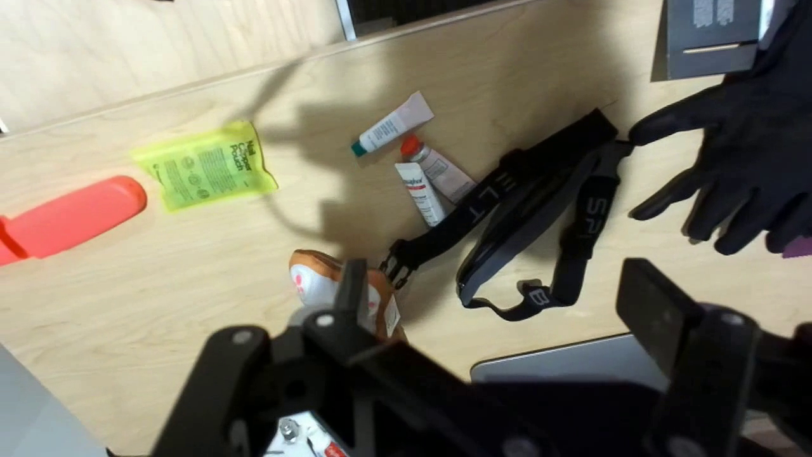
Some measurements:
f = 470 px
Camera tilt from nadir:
32°
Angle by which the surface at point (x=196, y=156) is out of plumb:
82°
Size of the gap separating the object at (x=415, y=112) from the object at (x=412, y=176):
0.9in
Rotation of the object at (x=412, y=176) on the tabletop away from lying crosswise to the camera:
62°
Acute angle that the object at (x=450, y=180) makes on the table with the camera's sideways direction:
46°
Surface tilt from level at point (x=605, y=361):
0°
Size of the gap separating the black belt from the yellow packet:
4.4in
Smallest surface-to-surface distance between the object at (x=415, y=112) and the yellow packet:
2.8in
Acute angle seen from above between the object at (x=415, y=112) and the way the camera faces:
66°
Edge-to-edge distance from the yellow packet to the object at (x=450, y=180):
4.3in
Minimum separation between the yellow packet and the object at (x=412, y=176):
4.0in
